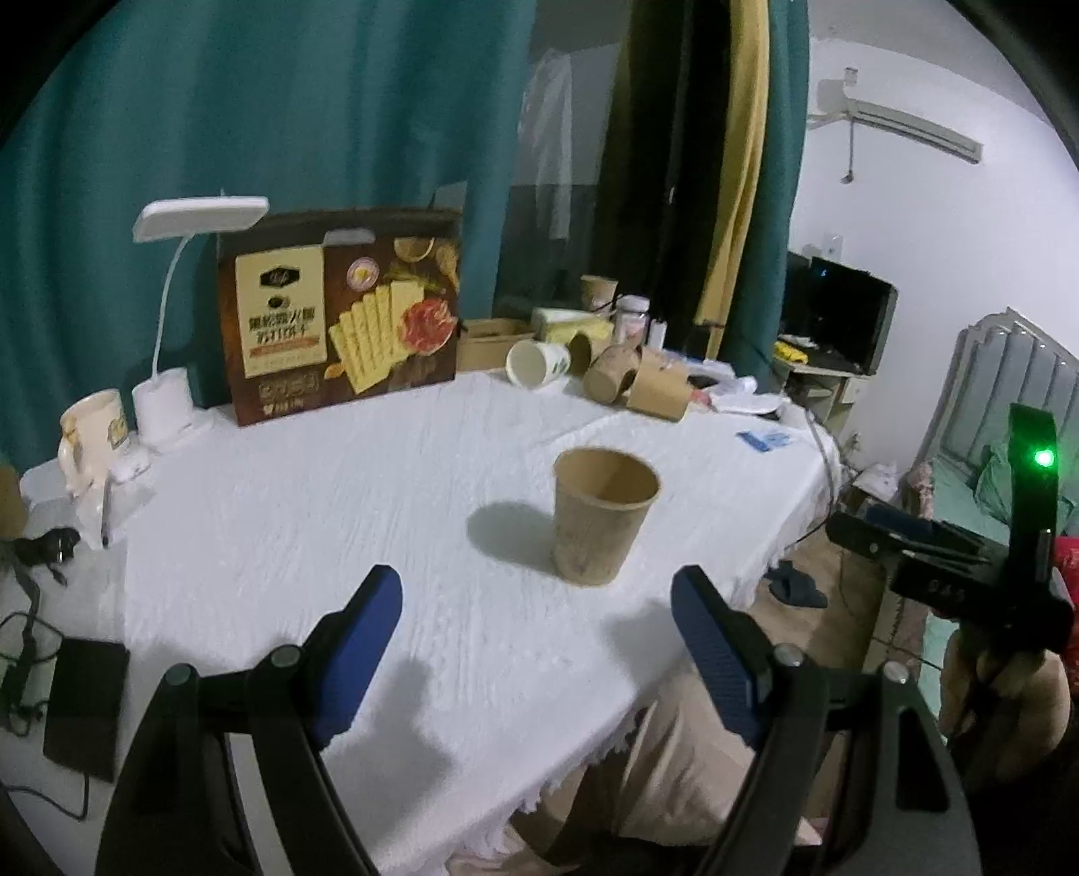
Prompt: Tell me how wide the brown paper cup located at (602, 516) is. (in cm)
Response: Just about 6.4 centimeters.

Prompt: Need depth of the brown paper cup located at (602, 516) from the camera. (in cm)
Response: Somewhere near 25.7 centimeters.

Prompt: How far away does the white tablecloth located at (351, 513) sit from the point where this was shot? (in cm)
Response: About 34.4 centimeters.

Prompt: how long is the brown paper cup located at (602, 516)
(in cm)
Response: Approximately 10.5 centimeters.

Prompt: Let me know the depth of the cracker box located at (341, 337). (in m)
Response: Close to 0.488 meters.

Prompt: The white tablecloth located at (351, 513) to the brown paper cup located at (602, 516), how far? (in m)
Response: Close to 0.224 meters.

